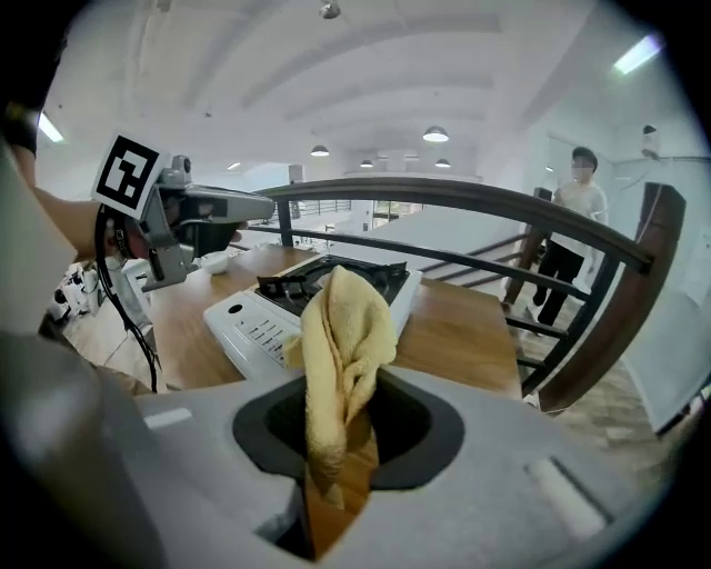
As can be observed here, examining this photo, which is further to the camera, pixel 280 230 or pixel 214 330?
pixel 280 230

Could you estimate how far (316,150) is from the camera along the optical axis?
388.6 centimetres

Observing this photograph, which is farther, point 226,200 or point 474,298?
point 474,298

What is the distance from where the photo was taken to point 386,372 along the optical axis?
7.9cm

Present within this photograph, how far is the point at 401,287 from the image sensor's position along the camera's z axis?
27.8 cm

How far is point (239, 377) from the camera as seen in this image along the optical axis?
20.1cm

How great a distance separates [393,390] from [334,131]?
619.6cm

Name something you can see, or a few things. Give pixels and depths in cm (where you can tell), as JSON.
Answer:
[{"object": "dark railing", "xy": [468, 205], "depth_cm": 40.4}, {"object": "stove", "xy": [267, 316], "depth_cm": 21.2}, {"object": "cloth", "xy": [342, 340]}]

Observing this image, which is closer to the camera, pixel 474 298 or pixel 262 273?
pixel 474 298

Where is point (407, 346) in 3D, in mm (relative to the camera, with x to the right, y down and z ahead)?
(90, 109, 265)

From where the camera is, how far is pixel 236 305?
0.752ft

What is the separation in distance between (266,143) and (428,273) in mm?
5647

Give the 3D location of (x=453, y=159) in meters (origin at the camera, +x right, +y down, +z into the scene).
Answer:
(3.270, -3.983, 4.275)

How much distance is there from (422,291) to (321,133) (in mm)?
6134

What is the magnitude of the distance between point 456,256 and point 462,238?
4.955 feet

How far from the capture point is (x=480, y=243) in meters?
1.559

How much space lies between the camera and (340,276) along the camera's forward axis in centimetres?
9.8

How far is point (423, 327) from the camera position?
0.303 metres
